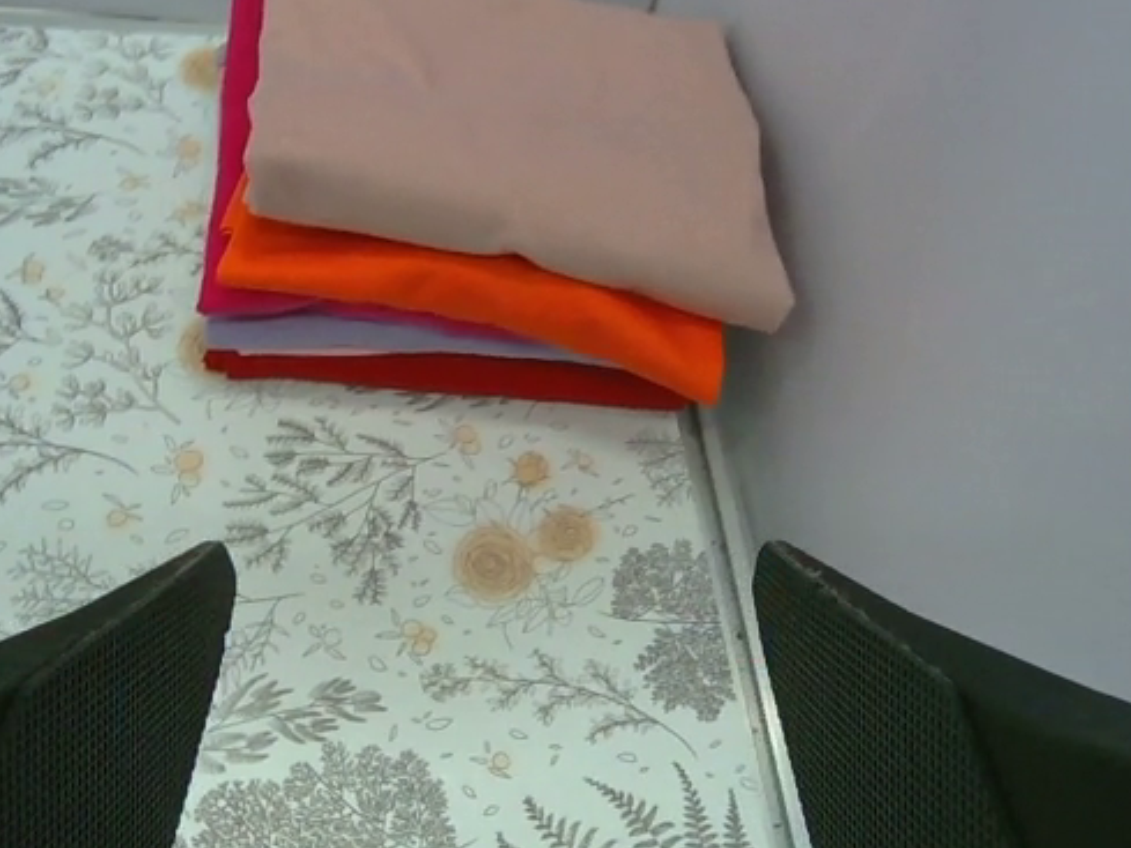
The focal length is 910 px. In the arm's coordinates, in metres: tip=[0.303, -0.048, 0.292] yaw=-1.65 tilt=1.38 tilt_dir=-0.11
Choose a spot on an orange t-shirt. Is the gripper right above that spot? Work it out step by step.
Orange t-shirt: pixel (671, 345)
Spot straight below the gripper: (396, 798)
Error right in the picture: about 0.108 m
Error up in the picture: about 0.182 m
Picture right, in the arm's axes = (cos(yaw), sin(yaw)) = (cos(-1.65), sin(-1.65)) = (-0.079, -0.997)
Picture up, in the arm's axes = (-sin(yaw), cos(yaw)) = (0.997, -0.079)
Move = error right * picture right + error up * picture up = 0.108 * (-0.079, -0.997) + 0.182 * (0.997, -0.079) = (0.173, -0.122) m
Goal = tip + move = (0.303, -0.048) + (0.173, -0.122) = (0.476, -0.170) m
Distance to move = sqrt(0.173^2 + (-0.122)^2) = 0.212 m
Lined up (within 0.02 m)? 0.212 >= 0.02, so no
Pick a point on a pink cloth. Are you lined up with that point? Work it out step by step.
Pink cloth: pixel (218, 299)
Spot straight below the gripper: (396, 798)
Error right in the picture: about -0.094 m
Error up in the picture: about 0.195 m
Picture right, in the arm's axes = (cos(yaw), sin(yaw)) = (cos(-1.65), sin(-1.65)) = (-0.079, -0.997)
Picture up, in the arm's axes = (-sin(yaw), cos(yaw)) = (0.997, -0.079)
Move = error right * picture right + error up * picture up = -0.094 * (-0.079, -0.997) + 0.195 * (0.997, -0.079) = (0.202, 0.078) m
Goal = tip + move = (0.303, -0.048) + (0.202, 0.078) = (0.505, 0.030) m
Distance to move = sqrt(0.202^2 + 0.078^2) = 0.217 m
Lined up (within 0.02 m)? 0.217 >= 0.02, so no
